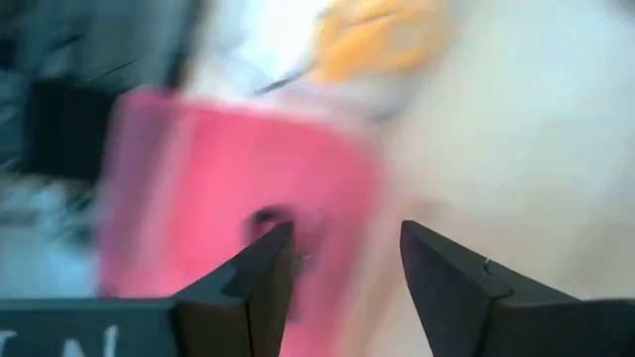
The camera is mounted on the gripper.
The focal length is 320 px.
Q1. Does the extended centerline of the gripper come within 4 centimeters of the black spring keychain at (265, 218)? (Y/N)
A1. N.

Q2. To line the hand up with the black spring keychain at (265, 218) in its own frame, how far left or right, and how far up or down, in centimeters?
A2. Left 5.9 centimeters, down 7.1 centimeters.

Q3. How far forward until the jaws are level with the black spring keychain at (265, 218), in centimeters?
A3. 15.6 centimeters.

